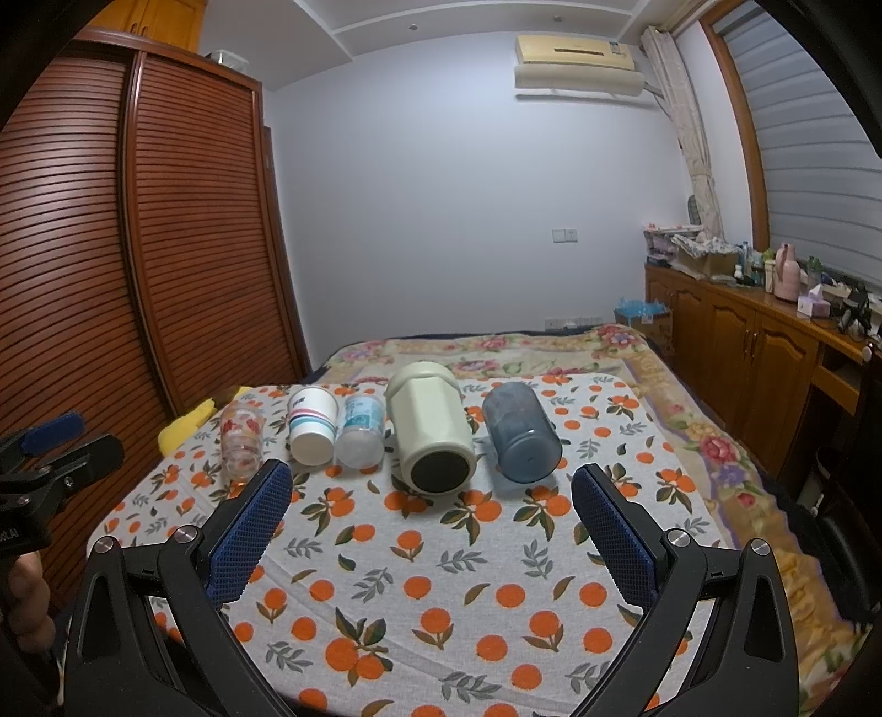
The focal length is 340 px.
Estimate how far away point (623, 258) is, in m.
2.025
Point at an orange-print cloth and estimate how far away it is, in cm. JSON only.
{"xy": [384, 598], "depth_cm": 21.2}
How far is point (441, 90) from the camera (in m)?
1.758
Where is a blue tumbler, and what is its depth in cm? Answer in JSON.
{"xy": [525, 439], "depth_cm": 29.5}
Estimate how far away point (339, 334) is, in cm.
256.2
